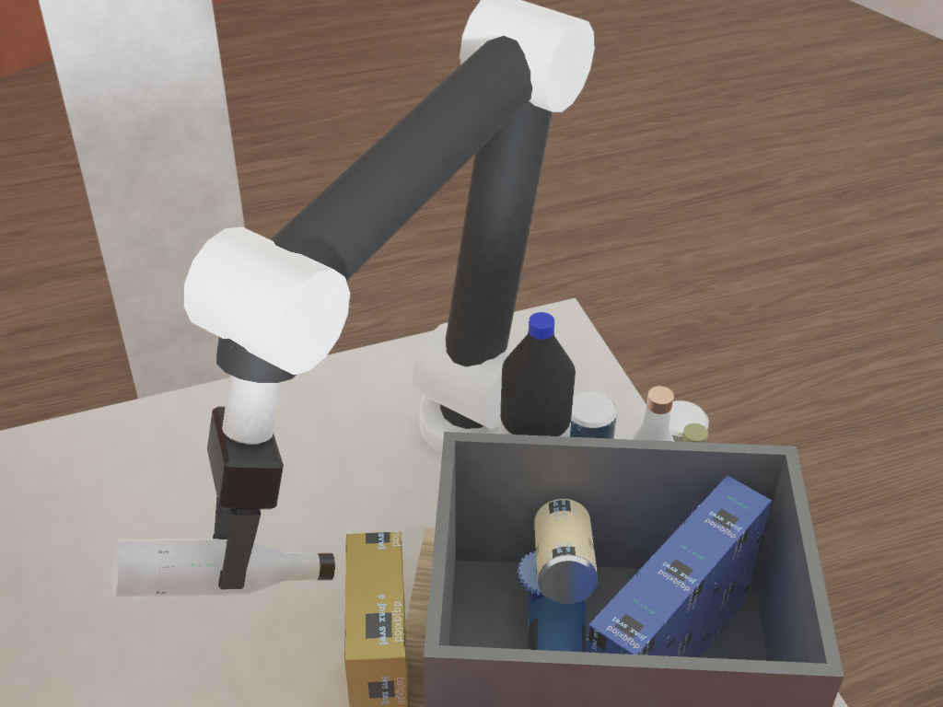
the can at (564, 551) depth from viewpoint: 4.3 feet
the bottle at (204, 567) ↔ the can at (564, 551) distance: 1.3 feet
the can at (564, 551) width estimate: 0.2 feet
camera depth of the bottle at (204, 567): 4.1 feet
